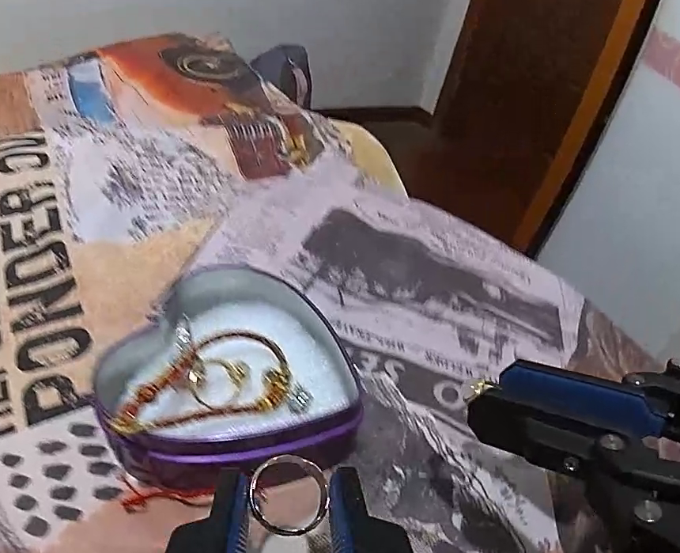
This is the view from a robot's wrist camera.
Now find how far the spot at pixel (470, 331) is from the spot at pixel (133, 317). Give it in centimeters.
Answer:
18.0 centimeters
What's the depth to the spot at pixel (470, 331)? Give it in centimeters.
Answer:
25.8 centimeters
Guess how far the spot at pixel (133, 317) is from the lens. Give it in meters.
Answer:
0.235 meters
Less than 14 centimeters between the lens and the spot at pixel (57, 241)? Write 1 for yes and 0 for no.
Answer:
0
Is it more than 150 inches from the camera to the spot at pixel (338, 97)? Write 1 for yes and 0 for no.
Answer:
0
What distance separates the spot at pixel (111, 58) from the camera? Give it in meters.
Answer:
0.638 meters
